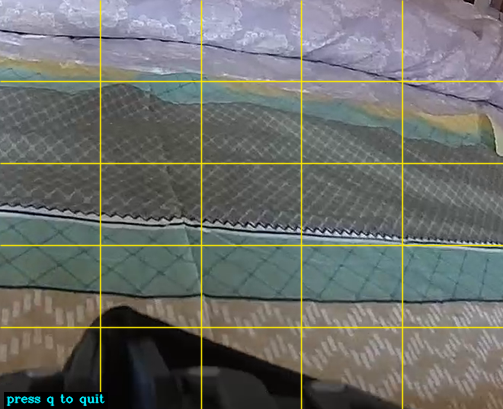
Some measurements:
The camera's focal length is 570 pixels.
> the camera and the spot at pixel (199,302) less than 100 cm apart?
Yes.
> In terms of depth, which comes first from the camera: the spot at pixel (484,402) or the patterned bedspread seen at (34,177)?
The spot at pixel (484,402).
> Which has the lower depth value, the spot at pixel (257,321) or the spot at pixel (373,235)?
The spot at pixel (257,321).
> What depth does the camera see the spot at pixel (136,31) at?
Approximately 92.7 cm.
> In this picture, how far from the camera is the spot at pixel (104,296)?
Approximately 38.3 cm.
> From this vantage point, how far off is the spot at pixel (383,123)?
Approximately 84.8 cm.
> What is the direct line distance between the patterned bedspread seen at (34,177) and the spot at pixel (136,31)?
Approximately 52.9 cm.
